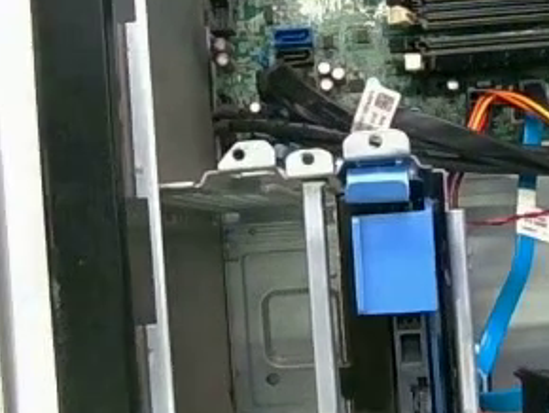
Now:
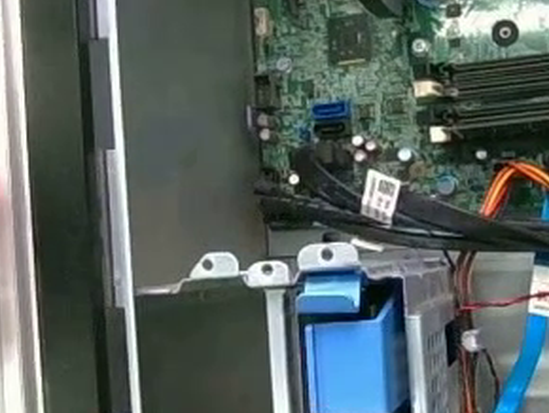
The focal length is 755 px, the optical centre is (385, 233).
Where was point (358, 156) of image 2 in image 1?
[325, 84]
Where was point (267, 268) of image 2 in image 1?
[307, 156]
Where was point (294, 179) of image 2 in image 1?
[256, 106]
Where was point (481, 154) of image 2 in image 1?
[453, 85]
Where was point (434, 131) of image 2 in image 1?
[409, 58]
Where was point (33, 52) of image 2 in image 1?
out of view
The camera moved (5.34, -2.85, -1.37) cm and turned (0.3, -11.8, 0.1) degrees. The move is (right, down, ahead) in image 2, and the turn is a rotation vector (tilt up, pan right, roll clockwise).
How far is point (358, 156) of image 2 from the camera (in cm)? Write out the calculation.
Same point in image 1: (325, 84)
Lens distortion: small
With the camera's turn undone = (325, 84) rotated by (-0.3, 11.8, -0.1) degrees = (481, 87)
Shift in x = 481 - 358 = 123 px
Pixels from centre = 481 - 385 = 96 px
Depth = (focal length * move right - pixels from centre * move ahead) / shift = (755 * 5.34 - 96 * (-1.37)) / 123 = (4031.7 - (-131.52)) / 123 = 4163.22 / 123 = 33.8 cm
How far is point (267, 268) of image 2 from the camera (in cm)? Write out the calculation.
Same point in image 1: (307, 156)
Lens distortion: small
With the camera's turn undone = (307, 156) rotated by (-0.3, 11.8, -0.1) degrees = (463, 160)
Shift in x = 463 - 267 = 196 px
Pixels from centre = 463 - 385 = 78 px
Depth = (focal length * move right - pixels from centre * move ahead) / shift = (755 * 5.34 - 78 * (-1.37)) / 196 = (4031.7 - (-106.86)) / 196 = 4138.56 / 196 = 21.1 cm
